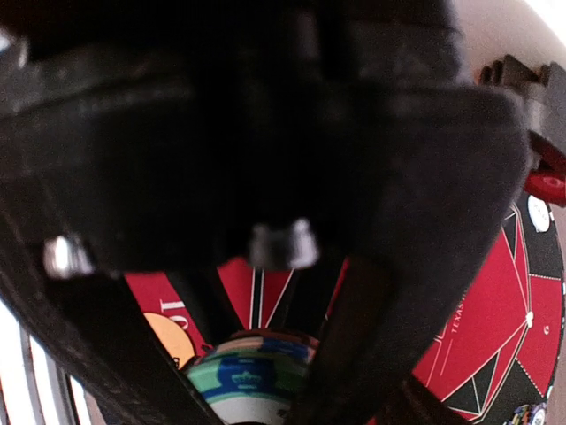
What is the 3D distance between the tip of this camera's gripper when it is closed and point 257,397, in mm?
46

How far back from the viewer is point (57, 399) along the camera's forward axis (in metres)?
0.112

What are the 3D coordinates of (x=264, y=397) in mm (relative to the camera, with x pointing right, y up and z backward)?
(-4, -36, -50)

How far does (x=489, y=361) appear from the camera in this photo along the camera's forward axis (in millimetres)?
190

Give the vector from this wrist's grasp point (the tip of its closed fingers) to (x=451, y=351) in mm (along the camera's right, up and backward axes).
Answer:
(121, -50, -93)

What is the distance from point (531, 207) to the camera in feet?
0.877

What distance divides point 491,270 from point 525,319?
0.075 m

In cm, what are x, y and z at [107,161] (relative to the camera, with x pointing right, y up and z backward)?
(-1.6, 0.4, -2.3)

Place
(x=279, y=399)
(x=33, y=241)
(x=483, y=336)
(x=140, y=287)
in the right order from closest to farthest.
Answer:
1. (x=33, y=241)
2. (x=279, y=399)
3. (x=140, y=287)
4. (x=483, y=336)

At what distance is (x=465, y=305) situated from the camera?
0.201 metres

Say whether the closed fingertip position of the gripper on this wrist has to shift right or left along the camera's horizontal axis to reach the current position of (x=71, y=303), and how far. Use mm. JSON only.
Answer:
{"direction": "left", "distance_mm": 29}

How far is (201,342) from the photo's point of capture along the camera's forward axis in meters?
0.147

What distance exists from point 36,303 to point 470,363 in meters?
0.260

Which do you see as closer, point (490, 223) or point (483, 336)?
point (490, 223)

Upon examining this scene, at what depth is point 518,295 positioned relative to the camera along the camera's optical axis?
0.222m

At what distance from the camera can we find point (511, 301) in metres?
0.216

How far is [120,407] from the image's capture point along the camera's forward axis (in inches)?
1.50

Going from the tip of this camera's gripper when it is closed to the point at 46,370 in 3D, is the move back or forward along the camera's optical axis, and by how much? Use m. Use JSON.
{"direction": "forward", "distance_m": 0.024}

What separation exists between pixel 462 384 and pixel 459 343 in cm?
3.5

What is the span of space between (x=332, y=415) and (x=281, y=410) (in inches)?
0.49

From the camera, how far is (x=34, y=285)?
0.088ft

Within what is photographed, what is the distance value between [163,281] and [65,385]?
9.2cm

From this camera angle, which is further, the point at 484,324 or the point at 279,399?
the point at 484,324

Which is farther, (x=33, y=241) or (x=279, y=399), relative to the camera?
(x=279, y=399)

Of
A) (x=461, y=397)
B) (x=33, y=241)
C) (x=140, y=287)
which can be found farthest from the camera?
(x=461, y=397)

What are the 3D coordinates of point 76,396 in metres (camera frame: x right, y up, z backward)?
(-0.118, -0.105, -0.117)

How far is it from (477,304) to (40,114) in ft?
0.885
